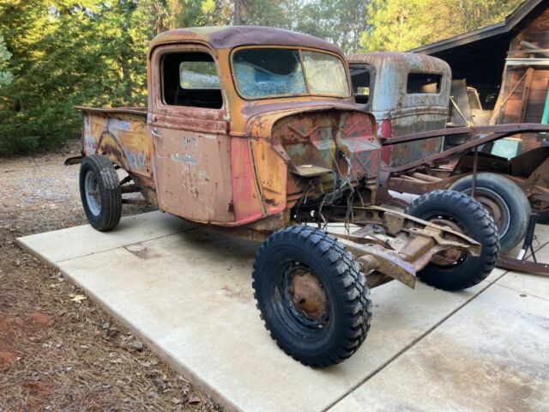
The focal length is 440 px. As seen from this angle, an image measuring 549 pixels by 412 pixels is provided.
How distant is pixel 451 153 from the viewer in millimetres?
4461

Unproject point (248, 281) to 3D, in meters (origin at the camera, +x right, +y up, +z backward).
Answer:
(-0.22, -0.64, -3.76)

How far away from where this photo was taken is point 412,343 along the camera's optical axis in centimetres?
288

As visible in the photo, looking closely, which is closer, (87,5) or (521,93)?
(521,93)

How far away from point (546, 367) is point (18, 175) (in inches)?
318

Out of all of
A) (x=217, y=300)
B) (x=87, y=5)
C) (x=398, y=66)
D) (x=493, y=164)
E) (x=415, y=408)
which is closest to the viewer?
(x=415, y=408)

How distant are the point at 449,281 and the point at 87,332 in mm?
2769

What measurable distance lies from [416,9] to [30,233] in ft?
73.9

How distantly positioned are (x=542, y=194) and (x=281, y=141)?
2827 millimetres

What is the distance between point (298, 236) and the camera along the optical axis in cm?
251

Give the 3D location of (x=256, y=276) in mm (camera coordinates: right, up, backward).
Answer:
(-111, -445, -2754)

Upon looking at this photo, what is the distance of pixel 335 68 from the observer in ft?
13.5

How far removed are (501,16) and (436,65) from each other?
18.4m

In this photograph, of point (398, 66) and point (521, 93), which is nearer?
point (398, 66)

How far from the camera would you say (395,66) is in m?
5.45

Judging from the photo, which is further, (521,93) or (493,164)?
(521,93)

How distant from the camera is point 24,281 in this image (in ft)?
12.3

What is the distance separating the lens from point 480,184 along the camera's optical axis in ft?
14.2

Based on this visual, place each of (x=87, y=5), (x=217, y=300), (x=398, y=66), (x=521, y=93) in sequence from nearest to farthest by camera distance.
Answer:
(x=217, y=300)
(x=398, y=66)
(x=521, y=93)
(x=87, y=5)

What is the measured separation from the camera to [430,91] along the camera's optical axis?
24.7ft

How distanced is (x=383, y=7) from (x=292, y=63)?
27.9 m

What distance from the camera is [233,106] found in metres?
3.27

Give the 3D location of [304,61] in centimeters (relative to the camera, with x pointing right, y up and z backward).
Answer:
(26, 124, -375)
